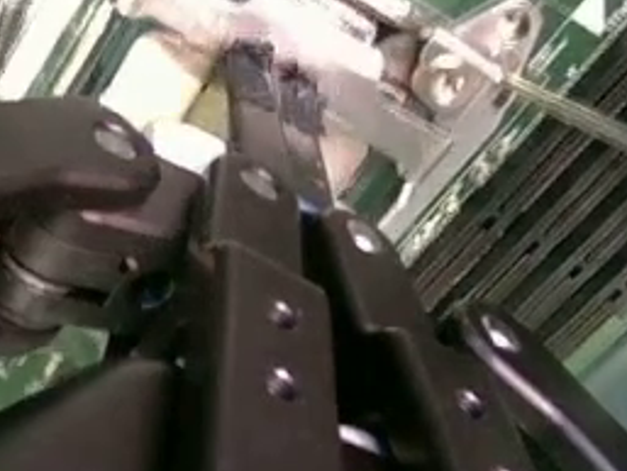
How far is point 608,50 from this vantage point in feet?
0.538

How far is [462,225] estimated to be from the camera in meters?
0.180

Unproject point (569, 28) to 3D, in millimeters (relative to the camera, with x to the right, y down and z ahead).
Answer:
(41, -33, 161)

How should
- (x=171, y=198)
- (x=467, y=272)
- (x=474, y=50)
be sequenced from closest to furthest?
(x=171, y=198)
(x=474, y=50)
(x=467, y=272)

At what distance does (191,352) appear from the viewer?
88mm

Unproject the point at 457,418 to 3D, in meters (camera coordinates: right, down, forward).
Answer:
(0.013, 0.017, 0.094)

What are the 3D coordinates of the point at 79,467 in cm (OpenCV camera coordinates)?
(-1.7, 1.7, 7.2)

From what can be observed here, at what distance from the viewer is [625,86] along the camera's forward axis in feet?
0.543

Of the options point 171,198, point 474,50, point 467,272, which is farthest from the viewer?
point 467,272

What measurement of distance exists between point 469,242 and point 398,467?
0.303ft

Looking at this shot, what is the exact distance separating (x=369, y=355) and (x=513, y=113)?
7.6cm

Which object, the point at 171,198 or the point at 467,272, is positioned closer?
the point at 171,198

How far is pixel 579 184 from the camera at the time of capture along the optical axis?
0.175 metres

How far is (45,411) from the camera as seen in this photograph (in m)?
0.075

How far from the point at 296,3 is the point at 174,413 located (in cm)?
8.3

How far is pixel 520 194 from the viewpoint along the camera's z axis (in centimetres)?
17.6

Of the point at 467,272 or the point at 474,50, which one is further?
the point at 467,272

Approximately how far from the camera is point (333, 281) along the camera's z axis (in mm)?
116

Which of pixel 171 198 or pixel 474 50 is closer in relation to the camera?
pixel 171 198

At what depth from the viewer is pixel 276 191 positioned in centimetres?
12.2

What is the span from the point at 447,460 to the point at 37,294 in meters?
0.047

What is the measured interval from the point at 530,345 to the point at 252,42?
2.43 inches
